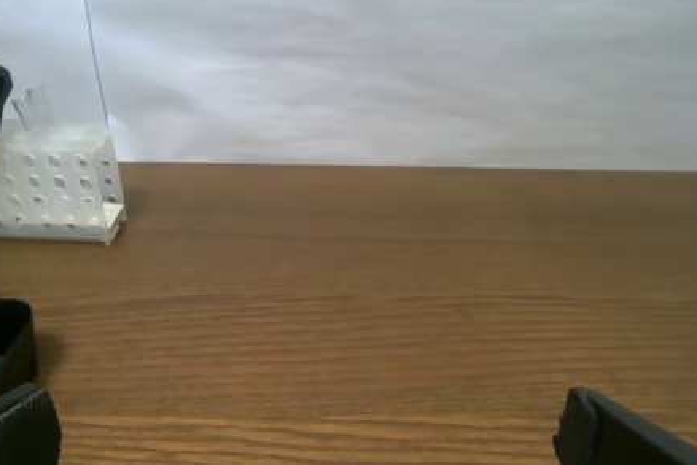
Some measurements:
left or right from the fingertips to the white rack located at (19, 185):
left
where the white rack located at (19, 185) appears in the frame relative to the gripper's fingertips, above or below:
above
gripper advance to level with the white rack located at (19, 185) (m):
0.341
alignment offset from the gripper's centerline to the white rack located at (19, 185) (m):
0.251 to the left, 0.083 down
